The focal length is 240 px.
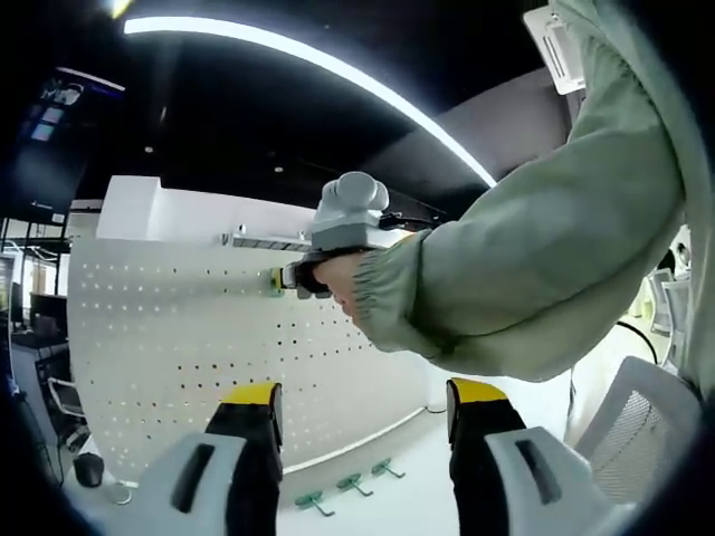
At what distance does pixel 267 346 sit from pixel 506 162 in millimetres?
3950

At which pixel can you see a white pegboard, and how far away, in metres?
(190, 346), 0.238 metres

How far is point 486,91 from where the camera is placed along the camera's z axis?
164.0 cm

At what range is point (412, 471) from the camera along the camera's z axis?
0.872 ft

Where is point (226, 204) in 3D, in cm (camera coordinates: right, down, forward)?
(-168.0, -84.2, 249.8)

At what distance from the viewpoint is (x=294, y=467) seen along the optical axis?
0.928 feet

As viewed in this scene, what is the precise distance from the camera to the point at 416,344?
0.14 metres

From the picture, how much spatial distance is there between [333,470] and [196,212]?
115.46 inches

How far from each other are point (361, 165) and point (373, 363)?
289.2 cm

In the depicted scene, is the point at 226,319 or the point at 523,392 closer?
the point at 226,319

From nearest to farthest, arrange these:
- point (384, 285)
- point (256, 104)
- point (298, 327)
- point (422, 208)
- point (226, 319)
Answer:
point (384, 285) < point (226, 319) < point (298, 327) < point (256, 104) < point (422, 208)

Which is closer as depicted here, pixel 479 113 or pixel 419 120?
pixel 419 120

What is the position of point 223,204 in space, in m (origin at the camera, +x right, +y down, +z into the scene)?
(-1.704, -0.841, 2.480)

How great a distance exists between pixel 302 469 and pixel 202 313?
0.978 ft

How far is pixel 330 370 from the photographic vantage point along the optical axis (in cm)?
37.1

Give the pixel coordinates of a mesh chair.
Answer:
[631, 429]

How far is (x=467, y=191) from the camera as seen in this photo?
3.78m

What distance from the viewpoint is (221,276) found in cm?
28.4

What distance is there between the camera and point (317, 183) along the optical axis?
9.611ft
